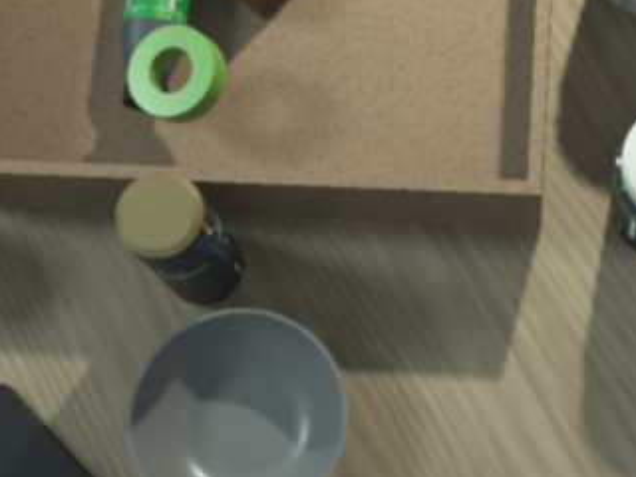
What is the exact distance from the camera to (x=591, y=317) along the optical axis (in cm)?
96.2

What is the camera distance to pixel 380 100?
102.0cm

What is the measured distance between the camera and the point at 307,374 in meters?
0.964

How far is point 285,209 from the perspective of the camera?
99.3 cm

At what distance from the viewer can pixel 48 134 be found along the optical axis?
1.049 meters

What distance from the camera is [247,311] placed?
95.5 cm

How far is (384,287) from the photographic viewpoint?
3.240ft

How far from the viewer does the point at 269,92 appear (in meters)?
1.034

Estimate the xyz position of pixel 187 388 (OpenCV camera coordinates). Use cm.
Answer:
(-8.4, 9.7, 97.8)

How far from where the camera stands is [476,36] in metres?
1.023
